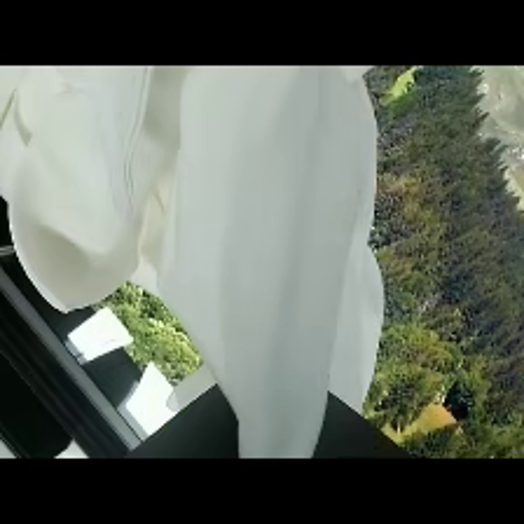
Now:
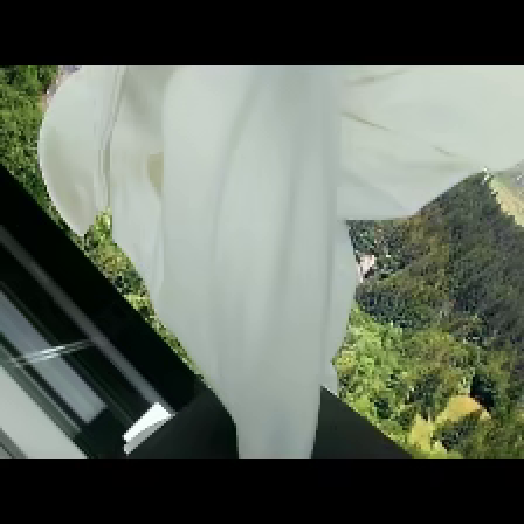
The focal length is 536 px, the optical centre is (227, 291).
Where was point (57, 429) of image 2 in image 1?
out of view
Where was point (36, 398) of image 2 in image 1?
out of view
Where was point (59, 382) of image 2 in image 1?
out of view
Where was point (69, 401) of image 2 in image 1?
out of view
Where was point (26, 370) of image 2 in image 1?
out of view
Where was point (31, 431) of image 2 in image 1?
out of view
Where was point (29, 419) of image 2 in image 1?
out of view
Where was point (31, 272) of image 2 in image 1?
out of view
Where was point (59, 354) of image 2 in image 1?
out of view
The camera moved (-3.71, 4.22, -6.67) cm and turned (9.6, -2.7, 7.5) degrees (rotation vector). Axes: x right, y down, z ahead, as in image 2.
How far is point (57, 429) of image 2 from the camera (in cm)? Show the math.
Same point in image 1: out of view, so can't triangulate
Depth by eye ≈ 50.9 cm
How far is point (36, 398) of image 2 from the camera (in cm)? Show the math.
Same point in image 1: out of view, so can't triangulate
Depth by eye ≈ 50.9 cm
